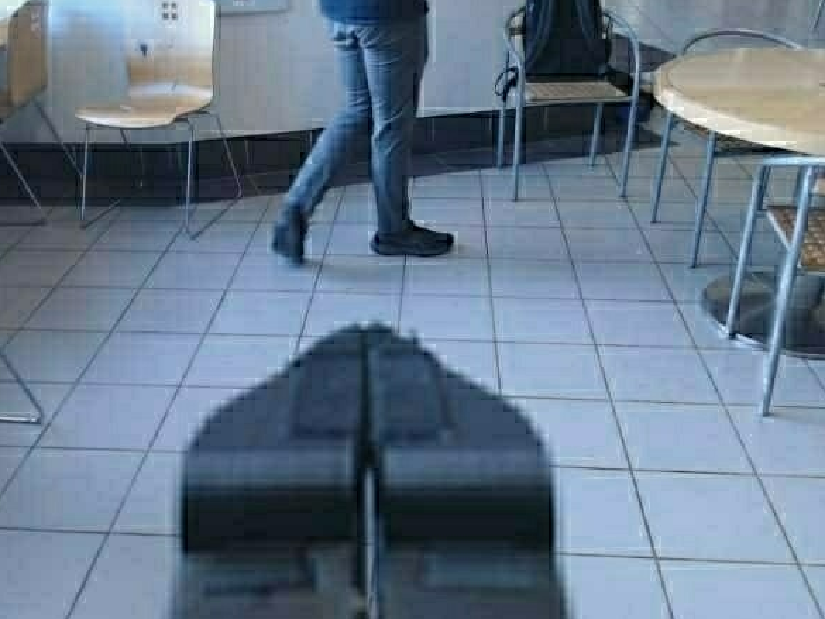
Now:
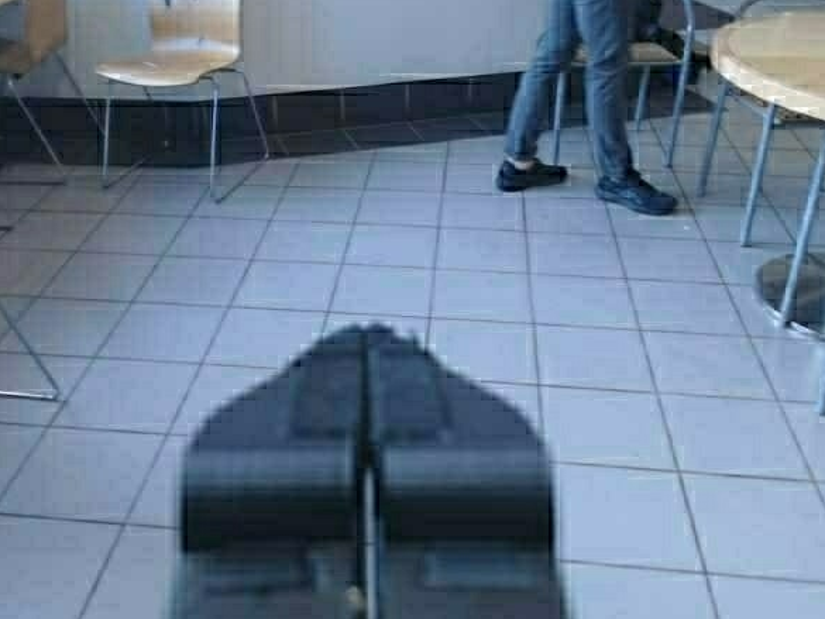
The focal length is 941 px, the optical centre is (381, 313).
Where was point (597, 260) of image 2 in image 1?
[555, 282]
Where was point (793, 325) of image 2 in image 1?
[737, 336]
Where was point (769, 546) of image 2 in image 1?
[716, 534]
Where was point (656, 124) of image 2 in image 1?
[610, 159]
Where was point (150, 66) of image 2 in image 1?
[127, 110]
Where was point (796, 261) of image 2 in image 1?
[737, 277]
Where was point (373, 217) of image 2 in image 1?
[342, 249]
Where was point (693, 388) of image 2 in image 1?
[645, 396]
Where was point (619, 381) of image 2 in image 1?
[576, 391]
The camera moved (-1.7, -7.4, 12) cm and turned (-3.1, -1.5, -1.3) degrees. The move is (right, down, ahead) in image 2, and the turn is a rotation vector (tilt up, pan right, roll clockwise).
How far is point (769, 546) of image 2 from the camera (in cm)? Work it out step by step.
Same point in image 1: (716, 534)
Lens distortion: small
Without the rotation = (716, 534) rotated by (3.1, 1.5, 1.3) degrees = (735, 491)
Disparity in y = 491 − 546 = -55 px
Pixels from centre = 491 − 313 = 178 px
Depth = (focal length × move down − pixels from centre × move ahead) ÷ disparity = (941 × (-7.4) − 178 × 12) ÷ (-55) = (-6963.4 − 2136) ÷ (-55) = -9099.4 ÷ (-55) = 165.4 cm
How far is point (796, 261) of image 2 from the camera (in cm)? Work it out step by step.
Same point in image 1: (737, 277)
Lens distortion: small
Without the rotation = (737, 277) rotated by (3.1, 1.5, 1.3) degrees = (768, 234)
Disparity in x = 768 − 796 = -28 px
Pixels from centre = 768 − 381 = 387 px
Depth = (focal length × move right − pixels from centre × move ahead) ÷ disparity = (941 × (-1.7) − 387 × 12) ÷ (-28) = (-1599.7 − 4644) ÷ (-28) = -6243.7 ÷ (-28) = 223.0 cm
